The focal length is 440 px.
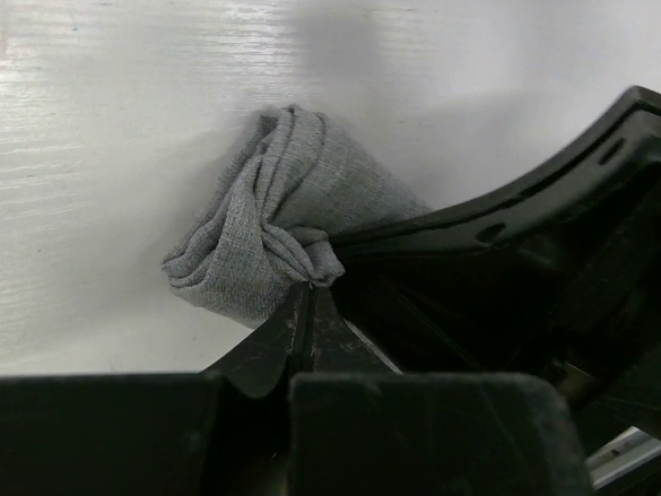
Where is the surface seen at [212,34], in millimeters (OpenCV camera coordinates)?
(-38, -69, 142)

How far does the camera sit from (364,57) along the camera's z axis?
166mm

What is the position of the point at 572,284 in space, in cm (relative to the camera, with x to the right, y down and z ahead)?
(5.7, 0.8, 10.3)

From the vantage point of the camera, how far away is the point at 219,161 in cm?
15.6

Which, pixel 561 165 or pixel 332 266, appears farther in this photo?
pixel 332 266

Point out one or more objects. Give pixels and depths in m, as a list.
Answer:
- napkin [269, 223]: 0.150 m

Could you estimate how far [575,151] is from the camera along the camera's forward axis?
11.7cm

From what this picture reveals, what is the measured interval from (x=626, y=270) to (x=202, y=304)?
0.397 ft

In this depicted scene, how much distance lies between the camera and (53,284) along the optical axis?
0.480ft

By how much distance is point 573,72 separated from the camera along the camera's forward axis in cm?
21.4

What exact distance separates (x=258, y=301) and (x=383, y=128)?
8.6 cm

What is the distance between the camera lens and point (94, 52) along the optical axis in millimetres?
130

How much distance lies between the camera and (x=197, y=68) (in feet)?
0.47

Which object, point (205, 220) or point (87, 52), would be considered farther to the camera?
point (205, 220)

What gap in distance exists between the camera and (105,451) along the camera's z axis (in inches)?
1.22

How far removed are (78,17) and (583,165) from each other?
0.14m

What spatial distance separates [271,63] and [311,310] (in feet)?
0.29
